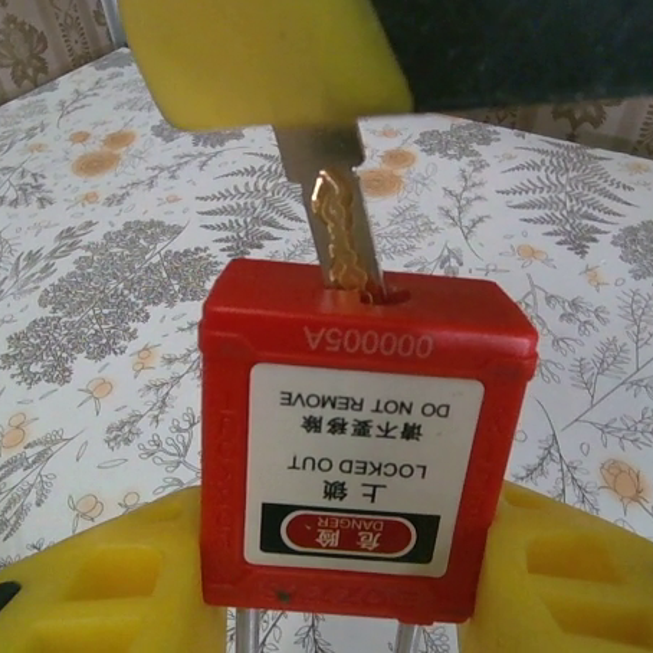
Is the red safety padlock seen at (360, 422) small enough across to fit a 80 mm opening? yes
